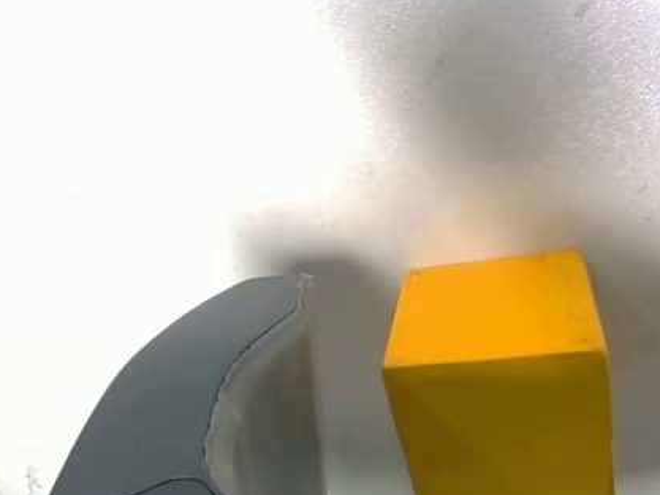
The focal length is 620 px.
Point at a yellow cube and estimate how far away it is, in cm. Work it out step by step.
Position in the image: (496, 353)
Edge pixels: (387, 390), (608, 378)
Size in the image = sqrt((608 - 387)^2 + (390 - 378)^2) = 221 px
True size ≈ 4.0 cm
Depth = focal length * true size / size in the image = 620 * 4.0 / 221 = 11.2 cm
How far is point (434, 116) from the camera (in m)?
0.129
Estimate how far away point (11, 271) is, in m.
0.183
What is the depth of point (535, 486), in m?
0.125
